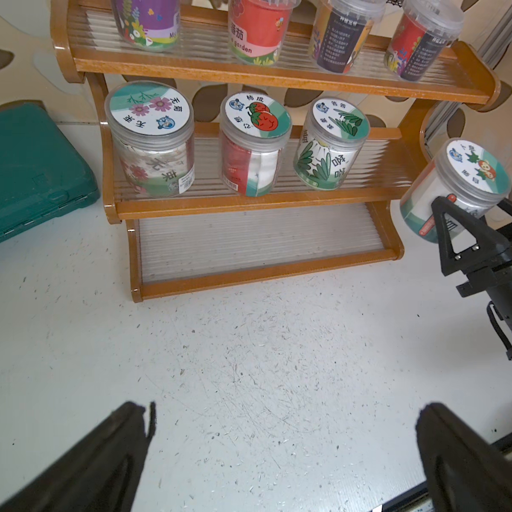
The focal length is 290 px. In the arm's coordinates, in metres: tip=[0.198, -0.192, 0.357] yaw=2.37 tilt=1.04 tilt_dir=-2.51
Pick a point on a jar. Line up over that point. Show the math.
Jar: pixel (150, 114)
Where the gripper would land: (212, 434)
Gap right in the image ≈ -0.110 m
Gap up in the image ≈ 0.256 m
Image right, in the arm's axes = (cos(yaw), sin(yaw)) = (cos(2.37), sin(2.37)) = (-0.717, 0.697)
Image up, in the arm's axes = (-sin(yaw), cos(yaw)) = (-0.697, -0.717)
Move = gap right × image right + gap up × image up = -0.110 × (-0.717, 0.697) + 0.256 × (-0.697, -0.717) = (-0.100, -0.260) m
Target = tip + move = (0.198, -0.192) + (-0.100, -0.260) = (0.098, -0.452) m
Length of the move = √((-0.100)² + (-0.260)²) = 0.279 m
Lined up to begin with (within 0.02 m)? 0.279 ≥ 0.02, so no
